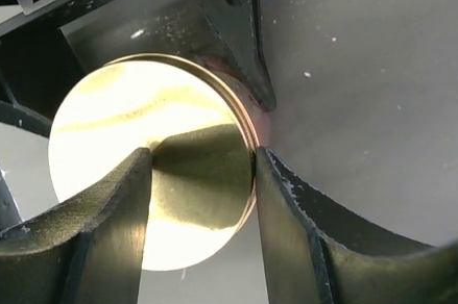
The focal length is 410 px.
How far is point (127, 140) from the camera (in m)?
0.150
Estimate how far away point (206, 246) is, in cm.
15.0
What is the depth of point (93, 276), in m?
0.070
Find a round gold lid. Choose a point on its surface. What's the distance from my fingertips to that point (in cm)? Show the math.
Where the fingertips would meet: at (203, 157), depth ≈ 14.9 cm
Round gold lid: at (164, 104), depth ≈ 14.4 cm
Ahead = object depth - fingertip depth = 14.4 - 14.9 = -0.5 cm
Right of the fingertips ≈ -1.4 cm
Down from the fingertips ≈ -1.9 cm
Distance = √(ahead² + right² + down²) = √((-0.5)² + (-1.4)² + (-1.9)²) = 2.4 cm
